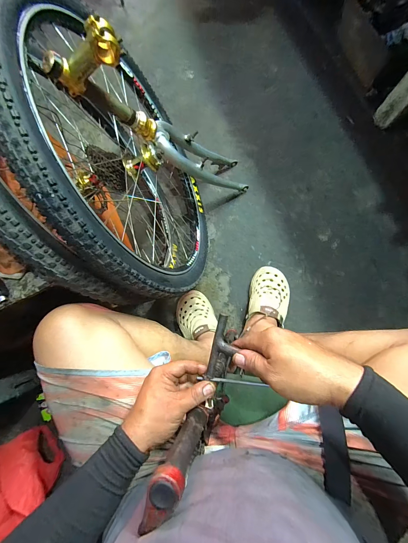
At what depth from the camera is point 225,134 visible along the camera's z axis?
3.057 ft

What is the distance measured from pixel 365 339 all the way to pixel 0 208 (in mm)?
623

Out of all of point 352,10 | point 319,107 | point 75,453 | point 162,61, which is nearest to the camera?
point 75,453

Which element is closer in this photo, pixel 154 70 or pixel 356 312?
pixel 356 312

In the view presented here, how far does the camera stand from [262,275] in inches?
31.57

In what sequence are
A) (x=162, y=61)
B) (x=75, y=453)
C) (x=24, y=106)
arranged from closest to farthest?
(x=24, y=106) → (x=75, y=453) → (x=162, y=61)

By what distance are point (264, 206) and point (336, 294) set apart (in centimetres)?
37.9

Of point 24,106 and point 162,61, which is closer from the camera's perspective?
point 24,106

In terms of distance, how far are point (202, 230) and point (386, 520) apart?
0.718 metres

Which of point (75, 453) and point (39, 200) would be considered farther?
point (75, 453)

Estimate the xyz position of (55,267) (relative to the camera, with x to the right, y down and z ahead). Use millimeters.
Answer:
(-226, -6, 377)

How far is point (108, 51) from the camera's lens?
0.395 metres

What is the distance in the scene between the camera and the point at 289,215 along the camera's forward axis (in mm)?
862

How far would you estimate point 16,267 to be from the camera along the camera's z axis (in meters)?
0.428

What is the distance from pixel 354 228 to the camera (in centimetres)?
84.1

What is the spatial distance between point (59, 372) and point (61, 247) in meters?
0.197

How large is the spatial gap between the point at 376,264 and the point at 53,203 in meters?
0.905

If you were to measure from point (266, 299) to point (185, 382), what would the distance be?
1.378 ft

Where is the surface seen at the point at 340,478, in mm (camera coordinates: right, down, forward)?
(189, 285, 343)

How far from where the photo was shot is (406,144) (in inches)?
29.36

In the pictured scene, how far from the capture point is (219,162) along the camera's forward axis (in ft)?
2.755

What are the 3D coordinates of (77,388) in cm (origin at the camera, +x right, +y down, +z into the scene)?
(-19.9, 18.4, 39.3)

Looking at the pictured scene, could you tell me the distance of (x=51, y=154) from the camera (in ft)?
1.085
